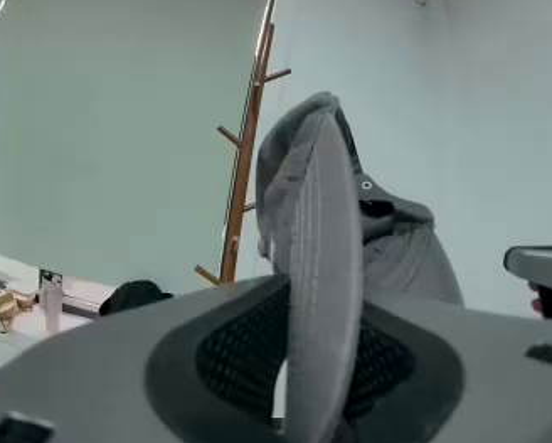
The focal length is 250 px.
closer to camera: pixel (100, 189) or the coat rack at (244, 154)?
coat rack at (244, 154)
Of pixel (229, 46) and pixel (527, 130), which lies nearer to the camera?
pixel (527, 130)
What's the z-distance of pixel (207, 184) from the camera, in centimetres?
118.8
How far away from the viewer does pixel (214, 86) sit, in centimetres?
111.6
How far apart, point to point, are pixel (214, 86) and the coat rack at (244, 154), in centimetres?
69.9
